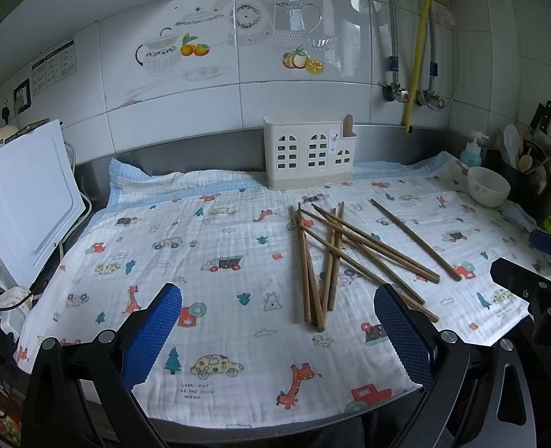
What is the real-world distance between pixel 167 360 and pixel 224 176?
402 millimetres

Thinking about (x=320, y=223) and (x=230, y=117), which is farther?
(x=230, y=117)

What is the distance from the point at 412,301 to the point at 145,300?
328 millimetres

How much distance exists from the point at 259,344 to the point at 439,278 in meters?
0.245

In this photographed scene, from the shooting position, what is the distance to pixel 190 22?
35.3 cm

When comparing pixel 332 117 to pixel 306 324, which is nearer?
pixel 306 324

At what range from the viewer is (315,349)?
21.1cm

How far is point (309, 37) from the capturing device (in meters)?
0.418

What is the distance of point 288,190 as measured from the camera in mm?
491

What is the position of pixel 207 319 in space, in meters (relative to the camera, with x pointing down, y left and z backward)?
(0.107, 0.076, -0.245)

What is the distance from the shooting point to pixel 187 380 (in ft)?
0.599

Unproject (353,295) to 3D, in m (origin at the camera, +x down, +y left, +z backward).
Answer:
(0.084, -0.092, -0.265)

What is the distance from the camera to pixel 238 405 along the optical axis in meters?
0.165

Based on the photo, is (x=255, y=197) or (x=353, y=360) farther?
(x=255, y=197)

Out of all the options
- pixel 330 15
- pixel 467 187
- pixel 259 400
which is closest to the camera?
pixel 259 400

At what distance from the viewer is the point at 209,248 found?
0.347m

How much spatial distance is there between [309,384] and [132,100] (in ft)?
1.991

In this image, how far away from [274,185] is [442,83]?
614 millimetres

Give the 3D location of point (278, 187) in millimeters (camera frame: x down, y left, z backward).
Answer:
(-75, -7, -494)

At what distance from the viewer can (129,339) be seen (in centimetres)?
6.5

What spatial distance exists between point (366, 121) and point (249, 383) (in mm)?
617

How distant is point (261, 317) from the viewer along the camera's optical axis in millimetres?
248

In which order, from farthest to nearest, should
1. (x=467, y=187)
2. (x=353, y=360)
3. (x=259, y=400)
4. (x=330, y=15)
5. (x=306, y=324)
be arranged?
(x=467, y=187) > (x=330, y=15) > (x=306, y=324) > (x=353, y=360) > (x=259, y=400)
